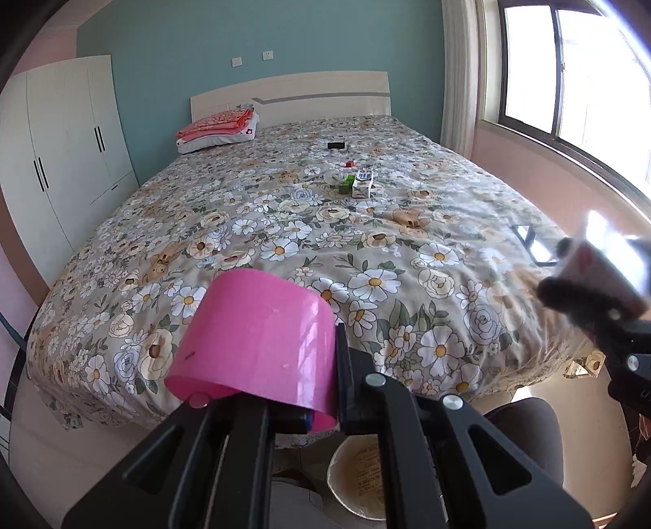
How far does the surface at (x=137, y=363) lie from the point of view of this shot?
Approx. 30.5 cm.
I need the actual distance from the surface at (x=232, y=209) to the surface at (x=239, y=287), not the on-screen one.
Approx. 65.6 cm.
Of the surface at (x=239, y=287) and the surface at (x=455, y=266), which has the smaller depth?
The surface at (x=239, y=287).
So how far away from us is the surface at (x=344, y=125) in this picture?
Approx. 167.2 cm.
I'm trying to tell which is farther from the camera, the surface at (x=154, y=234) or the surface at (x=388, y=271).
The surface at (x=154, y=234).
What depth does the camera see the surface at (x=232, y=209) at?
Approx. 67.4 cm.
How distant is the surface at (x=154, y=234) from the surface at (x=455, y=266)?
Approx. 81.3 cm.
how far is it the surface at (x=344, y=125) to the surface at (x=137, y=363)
Approx. 191.5 cm.
